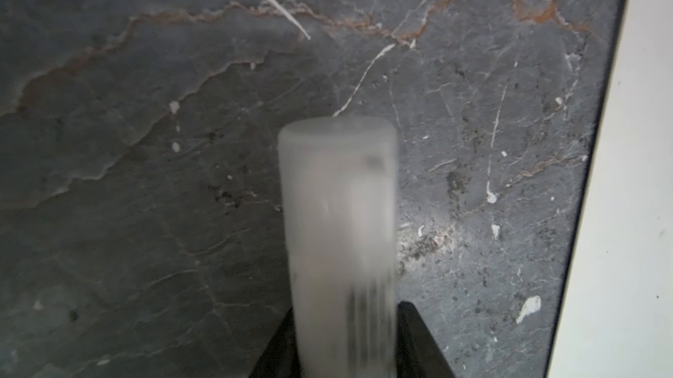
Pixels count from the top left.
In image terms, is the envelope at (667, 131) left of the end effector? Reply YES or NO.
NO

Please estimate how far the envelope at (667, 131) lies ahead of the gripper tips along its pointing axis. Use centimeters.
5 cm

In the wrist image, what vertical offset does the envelope at (667, 131) have from the end effector's pointing axis in centimeters?
up by 4 cm

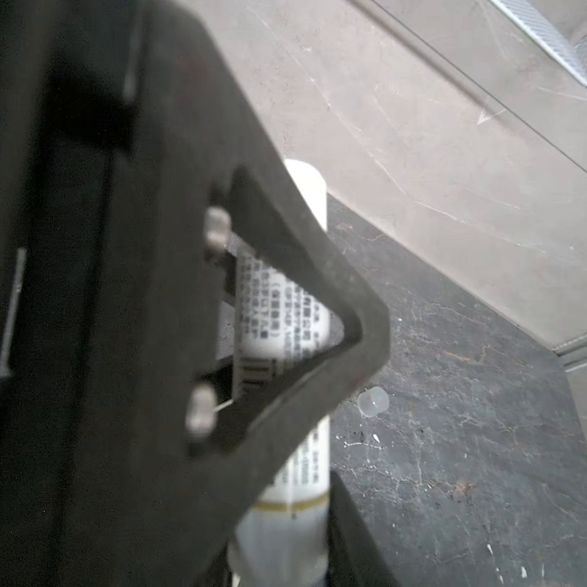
In image terms, is the small translucent cap at (373, 401) left of the end effector? Reply YES or NO.
NO

Please estimate how far the small translucent cap at (373, 401) lies ahead of the gripper tips along its pointing axis. Use centimeters.
20 cm

In the wrist image, what vertical offset does the white printed tube at (278, 326) have from the end effector's pointing axis in centimeters?
up by 5 cm

